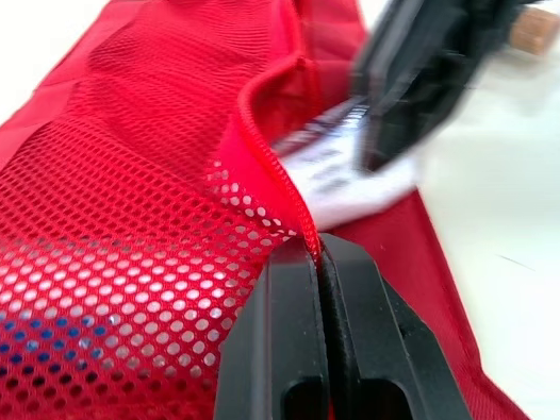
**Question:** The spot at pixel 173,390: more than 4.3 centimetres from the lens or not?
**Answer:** yep

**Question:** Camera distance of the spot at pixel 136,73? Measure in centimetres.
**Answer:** about 20.4 centimetres

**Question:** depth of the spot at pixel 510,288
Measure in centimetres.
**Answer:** about 12.5 centimetres

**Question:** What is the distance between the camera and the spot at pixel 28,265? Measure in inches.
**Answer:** about 4.5 inches

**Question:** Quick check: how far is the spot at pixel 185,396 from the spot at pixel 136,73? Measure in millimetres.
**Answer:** about 166 millimetres

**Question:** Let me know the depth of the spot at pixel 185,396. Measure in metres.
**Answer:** about 0.089 metres

